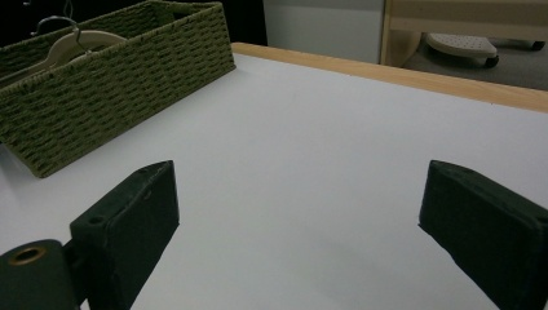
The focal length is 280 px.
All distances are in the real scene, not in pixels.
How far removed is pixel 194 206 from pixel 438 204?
257mm

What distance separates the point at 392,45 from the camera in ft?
4.91

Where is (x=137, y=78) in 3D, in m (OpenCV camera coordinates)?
(-0.207, -0.117, 0.426)

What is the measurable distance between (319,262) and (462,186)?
174 mm

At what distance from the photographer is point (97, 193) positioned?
0.34 metres

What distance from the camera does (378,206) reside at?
0.877 feet

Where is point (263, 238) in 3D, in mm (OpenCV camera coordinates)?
(-10, 77, 259)

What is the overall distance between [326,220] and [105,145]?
0.35m

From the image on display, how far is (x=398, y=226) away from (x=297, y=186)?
0.10 metres

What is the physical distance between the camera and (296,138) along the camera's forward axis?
365 millimetres

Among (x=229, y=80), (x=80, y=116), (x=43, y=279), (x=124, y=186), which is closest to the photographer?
(x=43, y=279)

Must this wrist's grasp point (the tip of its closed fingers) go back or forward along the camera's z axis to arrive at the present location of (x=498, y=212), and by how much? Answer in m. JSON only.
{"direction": "back", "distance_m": 0.045}

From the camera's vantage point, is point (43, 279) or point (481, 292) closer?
point (43, 279)

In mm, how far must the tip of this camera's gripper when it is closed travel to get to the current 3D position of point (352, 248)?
157

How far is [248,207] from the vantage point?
289 mm

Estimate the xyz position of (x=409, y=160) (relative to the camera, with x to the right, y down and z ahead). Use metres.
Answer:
(0.148, 0.007, 0.305)

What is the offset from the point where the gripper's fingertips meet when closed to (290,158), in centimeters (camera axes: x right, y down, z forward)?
(1.1, -0.2, 22.5)

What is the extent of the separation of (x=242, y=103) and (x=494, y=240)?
1.348 ft

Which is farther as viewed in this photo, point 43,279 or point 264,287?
point 264,287

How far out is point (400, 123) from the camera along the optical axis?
0.36m

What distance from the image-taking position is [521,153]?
289mm

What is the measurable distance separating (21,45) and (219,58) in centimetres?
34.7

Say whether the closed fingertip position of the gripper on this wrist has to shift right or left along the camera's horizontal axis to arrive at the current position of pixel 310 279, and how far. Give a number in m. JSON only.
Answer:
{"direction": "right", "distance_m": 0.021}

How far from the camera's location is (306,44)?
171.6 cm

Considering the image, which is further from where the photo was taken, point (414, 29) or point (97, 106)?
point (414, 29)

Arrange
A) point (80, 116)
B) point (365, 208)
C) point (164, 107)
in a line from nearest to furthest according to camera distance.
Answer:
point (365, 208) < point (80, 116) < point (164, 107)

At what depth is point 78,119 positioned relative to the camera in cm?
38.4
